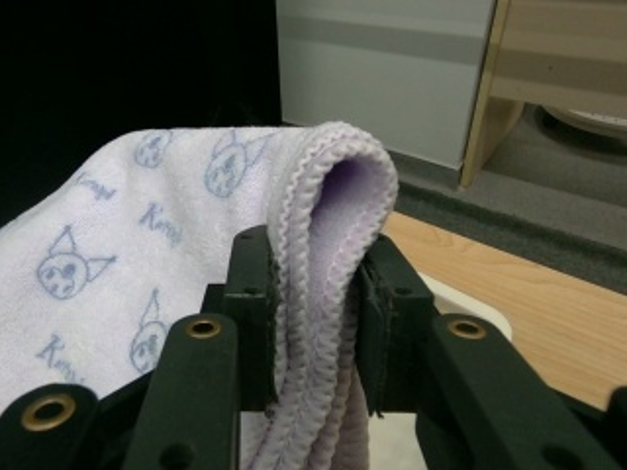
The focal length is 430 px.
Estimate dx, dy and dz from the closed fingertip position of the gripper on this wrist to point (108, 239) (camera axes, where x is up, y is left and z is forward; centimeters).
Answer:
(0.5, 6.9, 3.0)

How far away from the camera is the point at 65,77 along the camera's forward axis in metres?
0.892

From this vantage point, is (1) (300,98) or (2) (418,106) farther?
(1) (300,98)

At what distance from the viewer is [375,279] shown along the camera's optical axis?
0.287 feet

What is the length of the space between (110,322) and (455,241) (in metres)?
0.360

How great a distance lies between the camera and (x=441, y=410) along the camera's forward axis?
7.2cm

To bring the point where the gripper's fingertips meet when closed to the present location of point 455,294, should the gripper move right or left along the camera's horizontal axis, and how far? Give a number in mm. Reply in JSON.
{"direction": "right", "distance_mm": 88}

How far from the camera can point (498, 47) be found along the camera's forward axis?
1.162 m

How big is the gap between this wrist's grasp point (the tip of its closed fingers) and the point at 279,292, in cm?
2.3

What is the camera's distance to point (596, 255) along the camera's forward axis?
123.0cm

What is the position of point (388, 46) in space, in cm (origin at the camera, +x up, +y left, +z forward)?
(54.4, -21.3, 124.7)

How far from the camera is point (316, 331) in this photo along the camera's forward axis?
3.64 inches

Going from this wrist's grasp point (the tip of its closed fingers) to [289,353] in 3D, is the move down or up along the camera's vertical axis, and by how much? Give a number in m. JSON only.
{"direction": "down", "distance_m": 0.020}

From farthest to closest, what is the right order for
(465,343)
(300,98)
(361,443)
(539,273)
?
(300,98)
(539,273)
(361,443)
(465,343)

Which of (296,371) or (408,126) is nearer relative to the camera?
(296,371)

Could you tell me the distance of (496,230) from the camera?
1320 mm

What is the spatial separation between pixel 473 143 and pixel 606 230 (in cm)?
42.9

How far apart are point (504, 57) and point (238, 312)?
51.33 inches

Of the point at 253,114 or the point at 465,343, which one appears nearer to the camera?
the point at 465,343

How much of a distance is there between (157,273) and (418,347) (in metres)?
0.085

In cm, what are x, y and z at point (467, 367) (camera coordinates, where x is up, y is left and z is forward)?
(-1.9, -2.2, 6.4)

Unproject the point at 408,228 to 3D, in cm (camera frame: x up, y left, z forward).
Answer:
(0.7, -9.4, 44.0)

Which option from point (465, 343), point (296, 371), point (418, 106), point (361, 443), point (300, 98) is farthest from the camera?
point (300, 98)

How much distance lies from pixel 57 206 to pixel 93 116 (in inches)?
38.49

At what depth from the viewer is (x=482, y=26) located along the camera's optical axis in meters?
1.134

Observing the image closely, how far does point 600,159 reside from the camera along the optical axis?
4.954ft

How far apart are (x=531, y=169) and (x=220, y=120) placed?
1.044 m
